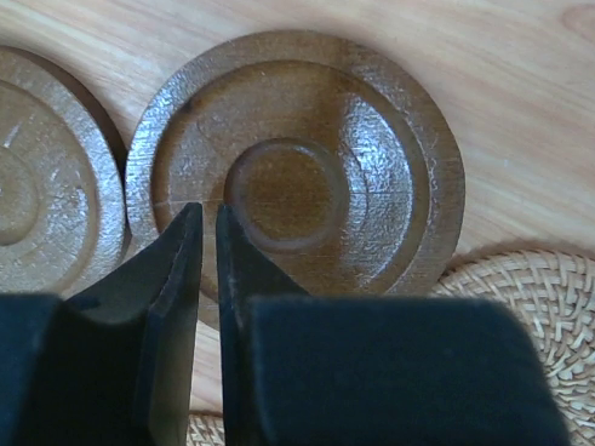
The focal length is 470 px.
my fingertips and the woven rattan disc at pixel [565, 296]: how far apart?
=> approx. 12.2 centimetres
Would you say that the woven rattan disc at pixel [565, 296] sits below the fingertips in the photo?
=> yes
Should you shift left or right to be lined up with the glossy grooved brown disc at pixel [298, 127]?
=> right
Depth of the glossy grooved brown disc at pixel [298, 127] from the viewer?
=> approx. 15.1 centimetres
